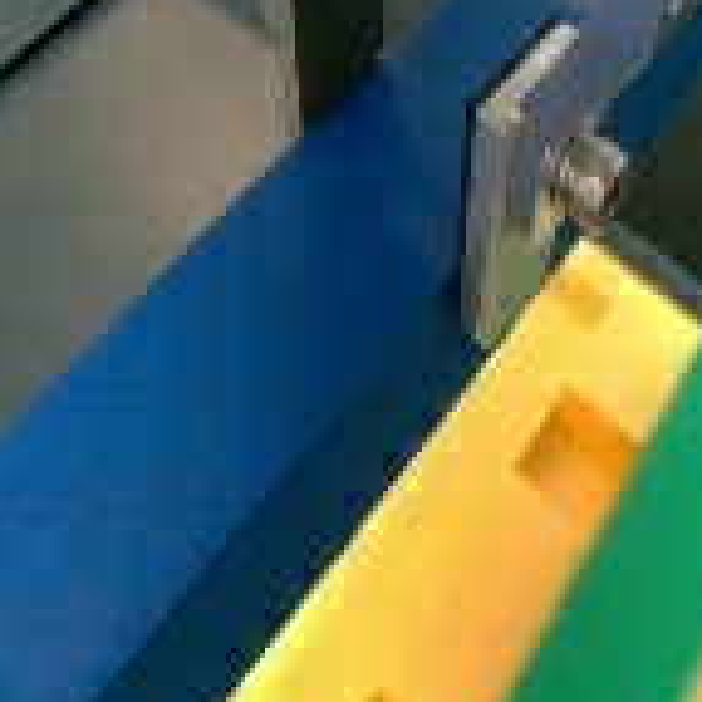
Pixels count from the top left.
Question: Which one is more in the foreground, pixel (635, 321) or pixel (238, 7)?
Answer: Of pixel (635, 321) and pixel (238, 7), the lower depth value goes to pixel (635, 321).

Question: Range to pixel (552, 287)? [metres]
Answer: The z-distance from the camera to pixel (552, 287) is 0.296 m.

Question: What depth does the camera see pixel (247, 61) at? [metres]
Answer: Pixel (247, 61) has a depth from the camera of 0.425 m.

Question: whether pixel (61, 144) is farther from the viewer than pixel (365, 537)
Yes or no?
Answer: yes

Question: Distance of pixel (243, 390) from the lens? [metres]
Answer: In camera coordinates, pixel (243, 390) has a depth of 0.128 m.

